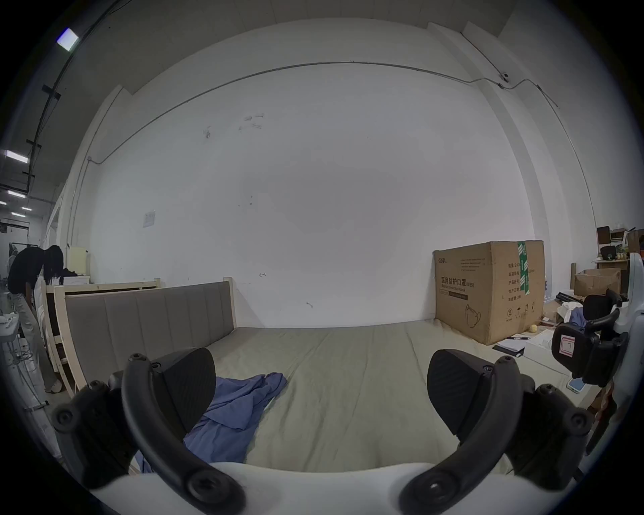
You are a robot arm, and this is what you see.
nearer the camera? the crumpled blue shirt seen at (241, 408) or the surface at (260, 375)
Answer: The crumpled blue shirt seen at (241, 408).
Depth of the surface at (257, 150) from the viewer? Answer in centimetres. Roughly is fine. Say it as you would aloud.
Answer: One hundred thirty-nine centimetres.
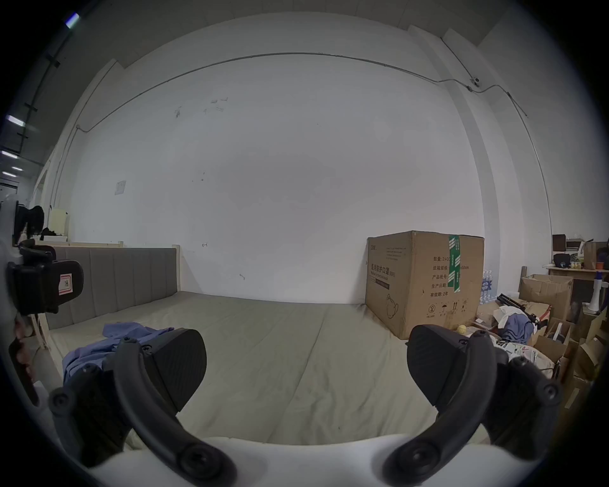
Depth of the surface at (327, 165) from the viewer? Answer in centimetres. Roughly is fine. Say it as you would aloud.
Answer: One hundred thirty-one centimetres.
